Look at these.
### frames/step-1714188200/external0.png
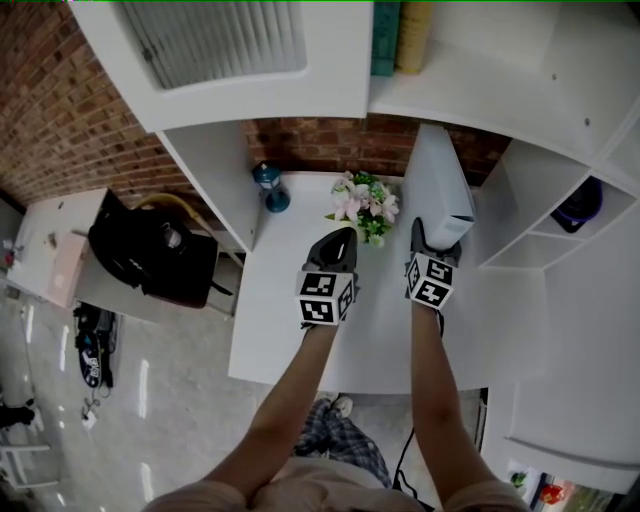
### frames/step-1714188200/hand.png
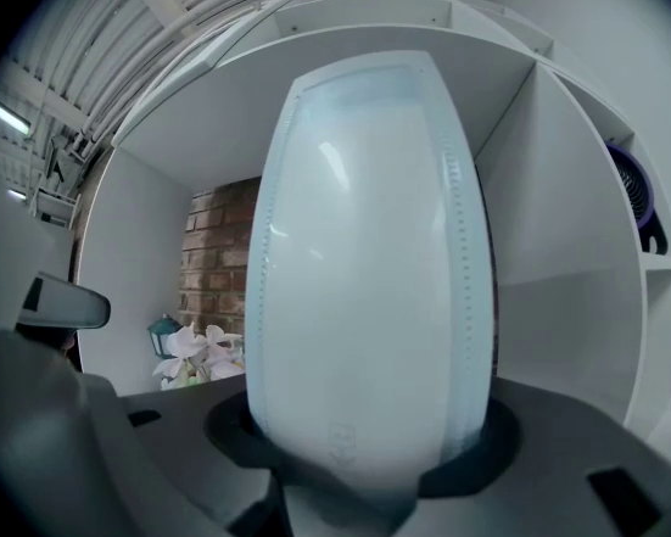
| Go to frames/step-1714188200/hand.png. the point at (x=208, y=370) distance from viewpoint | 15.1 centimetres |
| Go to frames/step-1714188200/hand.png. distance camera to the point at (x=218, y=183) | 40.6 centimetres |
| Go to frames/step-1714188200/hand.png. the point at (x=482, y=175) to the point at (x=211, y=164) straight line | 55.1 centimetres |
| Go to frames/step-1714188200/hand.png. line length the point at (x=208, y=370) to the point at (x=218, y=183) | 43.6 centimetres |
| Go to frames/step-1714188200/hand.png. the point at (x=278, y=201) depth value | 6.5 centimetres |
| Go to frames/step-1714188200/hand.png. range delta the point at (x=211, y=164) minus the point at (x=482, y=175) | 7.7 centimetres |
